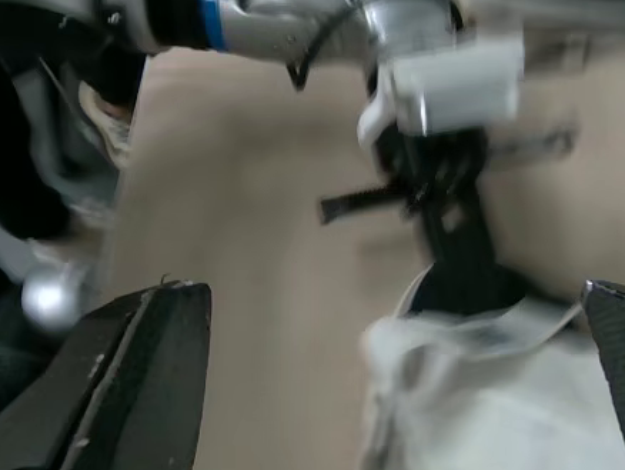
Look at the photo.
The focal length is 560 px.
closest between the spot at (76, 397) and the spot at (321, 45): The spot at (76, 397)
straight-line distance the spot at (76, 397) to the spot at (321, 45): 9.9 inches
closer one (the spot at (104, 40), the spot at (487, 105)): The spot at (487, 105)
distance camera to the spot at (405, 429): 8.3 inches
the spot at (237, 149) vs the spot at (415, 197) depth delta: 3.6 inches
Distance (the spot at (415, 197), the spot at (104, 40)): 8.0 inches
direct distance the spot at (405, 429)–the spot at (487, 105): 4.9 inches
